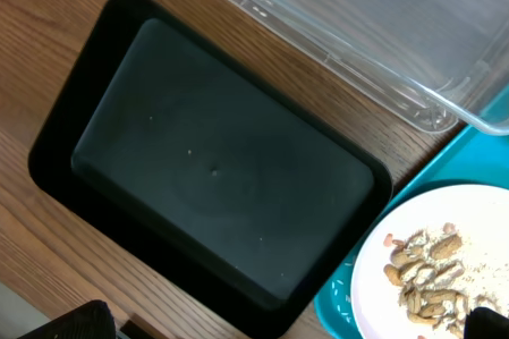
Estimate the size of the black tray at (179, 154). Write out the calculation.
Physical size ≈ 27.2 cm
Edges: (69, 76), (336, 265)
Apparent size = √((336 - 69)² + (265 - 76)²) = 327 px
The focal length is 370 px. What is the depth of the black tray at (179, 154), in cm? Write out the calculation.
Depth = focal length · physical size / apparent size = 370 · 27.2 / 327 = 30.8 cm
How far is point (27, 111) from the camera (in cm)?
34.8
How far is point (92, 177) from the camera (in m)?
0.350
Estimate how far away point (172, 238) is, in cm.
35.0
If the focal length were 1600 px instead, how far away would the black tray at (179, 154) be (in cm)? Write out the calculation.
Depth = focal length · physical size / apparent size = 1600 · 27.2 / 327 = 133.1 cm
